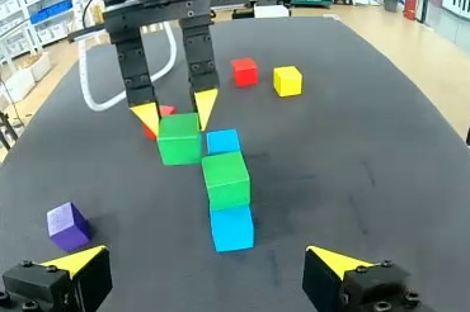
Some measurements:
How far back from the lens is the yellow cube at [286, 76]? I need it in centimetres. It's about 33.3cm away.
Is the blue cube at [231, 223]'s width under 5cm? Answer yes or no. yes
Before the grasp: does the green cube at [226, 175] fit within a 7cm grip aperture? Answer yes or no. yes
